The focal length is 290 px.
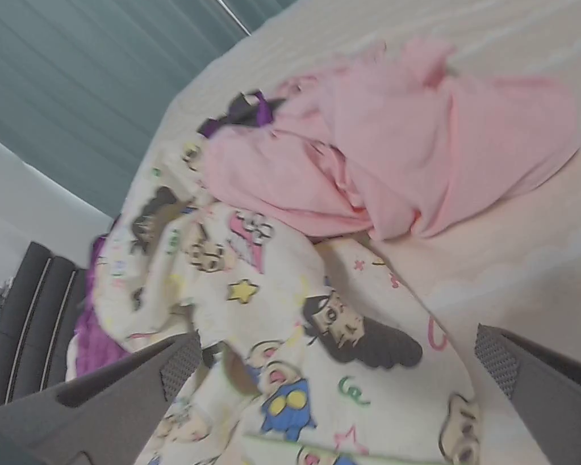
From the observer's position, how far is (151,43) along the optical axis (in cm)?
114.8

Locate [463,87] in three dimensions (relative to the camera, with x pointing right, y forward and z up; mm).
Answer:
(96, 134, 80)

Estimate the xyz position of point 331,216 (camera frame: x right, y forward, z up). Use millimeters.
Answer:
(26, 186, 10)

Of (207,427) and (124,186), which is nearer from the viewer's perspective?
(207,427)

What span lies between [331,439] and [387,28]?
18.82 inches

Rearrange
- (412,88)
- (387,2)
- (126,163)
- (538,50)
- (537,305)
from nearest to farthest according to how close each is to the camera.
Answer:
(537,305), (412,88), (538,50), (387,2), (126,163)

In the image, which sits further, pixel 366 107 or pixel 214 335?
pixel 214 335

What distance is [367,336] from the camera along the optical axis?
0.466 feet

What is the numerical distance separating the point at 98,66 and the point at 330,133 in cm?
162.5

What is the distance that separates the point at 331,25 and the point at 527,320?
1.911ft

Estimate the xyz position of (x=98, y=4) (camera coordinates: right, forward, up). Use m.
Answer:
(-0.914, 0.969, 0.972)

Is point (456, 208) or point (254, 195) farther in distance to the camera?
point (254, 195)

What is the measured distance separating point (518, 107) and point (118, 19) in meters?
1.574

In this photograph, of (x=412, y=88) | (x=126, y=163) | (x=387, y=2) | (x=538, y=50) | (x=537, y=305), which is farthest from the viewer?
(x=126, y=163)

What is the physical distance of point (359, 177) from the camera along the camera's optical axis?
0.162 meters

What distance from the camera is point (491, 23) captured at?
8.79 inches

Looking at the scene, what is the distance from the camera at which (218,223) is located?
8.49 inches

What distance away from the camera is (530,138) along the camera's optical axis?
4.66 inches

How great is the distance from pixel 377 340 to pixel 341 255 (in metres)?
0.057

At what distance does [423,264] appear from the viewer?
7.02 inches

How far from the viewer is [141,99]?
1.380 metres

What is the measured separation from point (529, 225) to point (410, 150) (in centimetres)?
8.7

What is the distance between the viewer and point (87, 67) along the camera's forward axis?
1206mm
